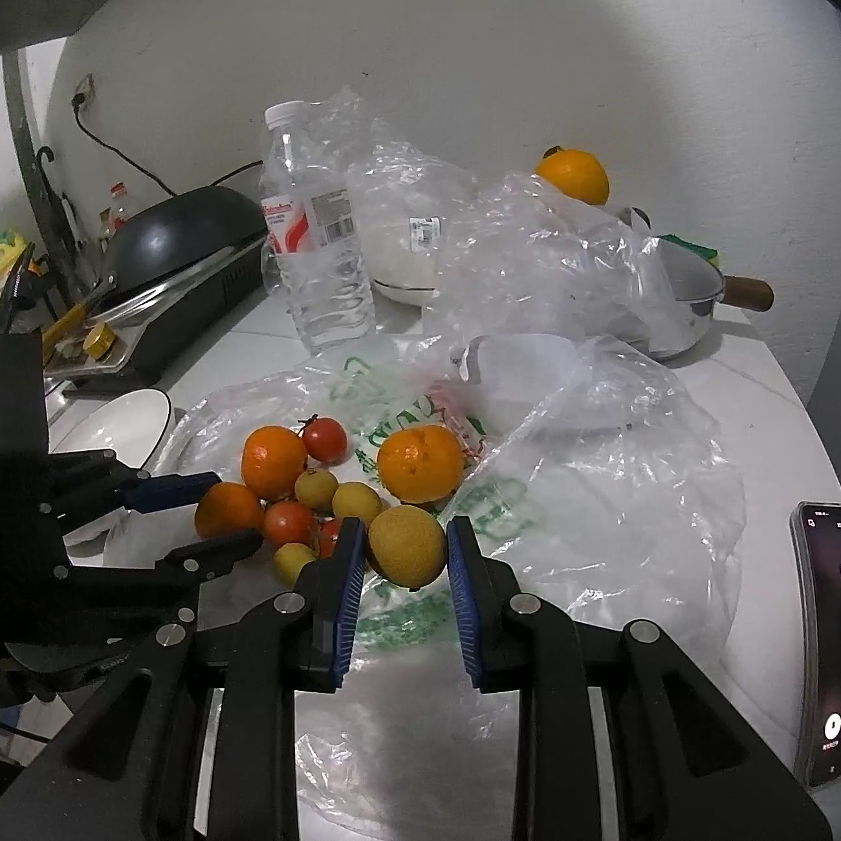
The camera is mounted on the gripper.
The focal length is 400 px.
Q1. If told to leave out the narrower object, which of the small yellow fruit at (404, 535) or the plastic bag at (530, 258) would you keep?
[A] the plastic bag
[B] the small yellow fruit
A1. [A] the plastic bag

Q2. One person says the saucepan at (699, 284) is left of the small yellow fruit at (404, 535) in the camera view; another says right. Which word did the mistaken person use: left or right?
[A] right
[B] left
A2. [B] left

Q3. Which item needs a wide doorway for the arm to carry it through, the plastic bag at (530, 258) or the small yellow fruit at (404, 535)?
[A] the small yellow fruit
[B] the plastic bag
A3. [B] the plastic bag

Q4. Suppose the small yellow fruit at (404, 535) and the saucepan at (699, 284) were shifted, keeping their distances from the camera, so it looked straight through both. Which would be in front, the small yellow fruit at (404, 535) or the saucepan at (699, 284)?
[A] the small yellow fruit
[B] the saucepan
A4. [A] the small yellow fruit

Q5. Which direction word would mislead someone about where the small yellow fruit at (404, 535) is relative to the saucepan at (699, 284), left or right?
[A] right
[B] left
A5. [A] right

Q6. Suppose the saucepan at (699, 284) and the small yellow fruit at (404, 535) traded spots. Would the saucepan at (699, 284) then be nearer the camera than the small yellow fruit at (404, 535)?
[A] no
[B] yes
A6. [B] yes

